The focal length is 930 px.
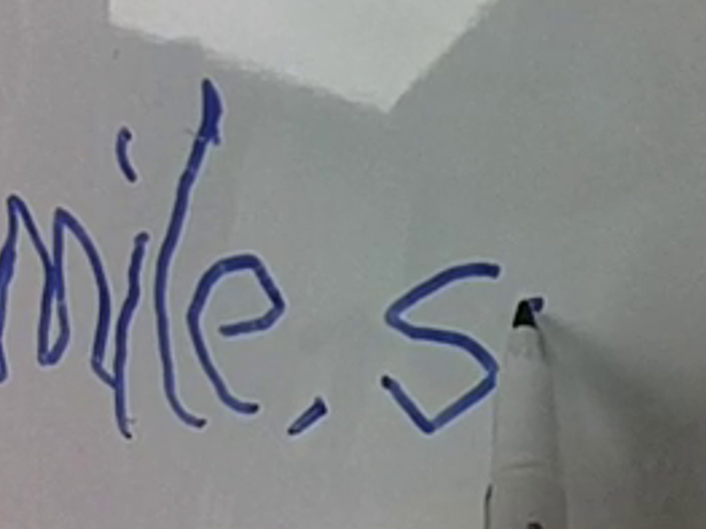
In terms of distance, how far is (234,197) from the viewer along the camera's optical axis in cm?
14.5

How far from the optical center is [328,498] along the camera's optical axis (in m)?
0.16

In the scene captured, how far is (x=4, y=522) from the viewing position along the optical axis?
17.9cm

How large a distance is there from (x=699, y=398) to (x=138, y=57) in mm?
104

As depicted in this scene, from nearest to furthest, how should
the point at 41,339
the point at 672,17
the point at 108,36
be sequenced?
the point at 672,17 < the point at 108,36 < the point at 41,339

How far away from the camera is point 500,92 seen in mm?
131

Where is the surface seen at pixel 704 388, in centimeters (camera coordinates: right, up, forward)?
(5.4, -2.0, 13.7)

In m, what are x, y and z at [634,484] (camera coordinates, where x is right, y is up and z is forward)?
(0.045, -0.037, 0.144)

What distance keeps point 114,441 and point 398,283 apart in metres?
0.06

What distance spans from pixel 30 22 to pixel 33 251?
39mm

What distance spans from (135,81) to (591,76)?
0.07 m

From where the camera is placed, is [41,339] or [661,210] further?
[41,339]

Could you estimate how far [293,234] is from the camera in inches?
5.70

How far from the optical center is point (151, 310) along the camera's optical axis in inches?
6.10

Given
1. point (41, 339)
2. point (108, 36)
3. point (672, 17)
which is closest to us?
point (672, 17)

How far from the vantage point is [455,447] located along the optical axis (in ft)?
0.49

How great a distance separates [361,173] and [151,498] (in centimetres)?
7.5

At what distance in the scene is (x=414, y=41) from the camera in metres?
0.13

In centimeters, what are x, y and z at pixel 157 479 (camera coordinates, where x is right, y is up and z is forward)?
(-3.6, -3.9, 16.6)

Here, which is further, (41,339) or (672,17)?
(41,339)

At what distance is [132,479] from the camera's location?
167mm

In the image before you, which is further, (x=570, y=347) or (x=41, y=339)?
(x=41, y=339)

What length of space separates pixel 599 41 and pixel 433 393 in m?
0.06
